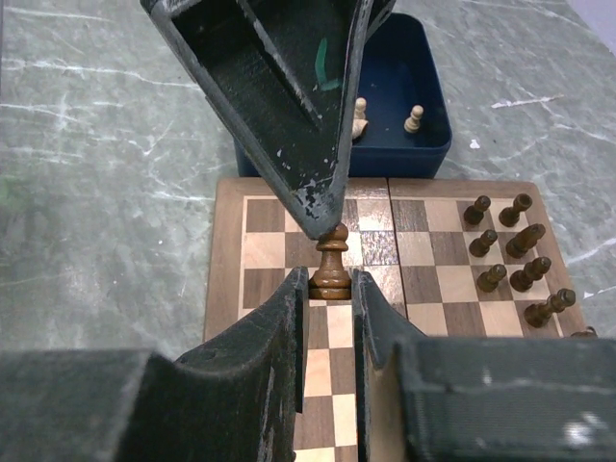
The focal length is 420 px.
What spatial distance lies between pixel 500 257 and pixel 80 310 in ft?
1.070

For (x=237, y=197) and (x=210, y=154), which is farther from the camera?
(x=210, y=154)

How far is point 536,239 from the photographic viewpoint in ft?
1.003

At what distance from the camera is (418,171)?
1.176 ft

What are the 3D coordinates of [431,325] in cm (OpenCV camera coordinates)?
(9.1, 7.0, 29.9)

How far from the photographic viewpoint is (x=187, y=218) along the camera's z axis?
1.190 ft

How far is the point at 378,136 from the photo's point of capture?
1.360 feet

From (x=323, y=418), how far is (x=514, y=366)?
0.855 feet

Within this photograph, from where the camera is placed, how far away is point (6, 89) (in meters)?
0.422

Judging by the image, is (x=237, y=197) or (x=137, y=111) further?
(x=137, y=111)

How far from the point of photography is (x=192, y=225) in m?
0.360

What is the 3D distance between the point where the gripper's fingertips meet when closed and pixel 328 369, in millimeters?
154

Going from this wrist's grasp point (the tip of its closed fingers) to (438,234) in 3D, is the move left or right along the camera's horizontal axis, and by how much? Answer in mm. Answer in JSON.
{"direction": "right", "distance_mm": 98}

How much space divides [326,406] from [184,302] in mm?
134

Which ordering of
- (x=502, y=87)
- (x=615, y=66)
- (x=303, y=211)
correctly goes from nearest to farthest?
(x=303, y=211), (x=502, y=87), (x=615, y=66)

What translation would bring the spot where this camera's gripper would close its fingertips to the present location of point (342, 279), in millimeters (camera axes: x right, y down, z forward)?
(2, -1, -7)

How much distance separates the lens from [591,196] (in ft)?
1.297

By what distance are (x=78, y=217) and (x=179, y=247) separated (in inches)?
3.46

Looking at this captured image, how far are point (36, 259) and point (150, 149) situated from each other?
0.129 m

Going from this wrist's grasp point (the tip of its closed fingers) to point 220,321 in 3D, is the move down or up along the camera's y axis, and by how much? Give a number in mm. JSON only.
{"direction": "down", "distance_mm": 45}

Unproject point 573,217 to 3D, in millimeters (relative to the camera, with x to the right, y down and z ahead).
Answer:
(259, -14, 383)

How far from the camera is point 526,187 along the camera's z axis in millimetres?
366

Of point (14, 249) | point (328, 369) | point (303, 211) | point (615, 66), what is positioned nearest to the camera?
point (303, 211)

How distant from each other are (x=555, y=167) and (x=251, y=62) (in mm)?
391

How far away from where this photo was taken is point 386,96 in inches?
17.48

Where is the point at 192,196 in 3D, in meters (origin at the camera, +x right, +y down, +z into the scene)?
(-0.099, -0.030, 0.374)

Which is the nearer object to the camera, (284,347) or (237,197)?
(284,347)
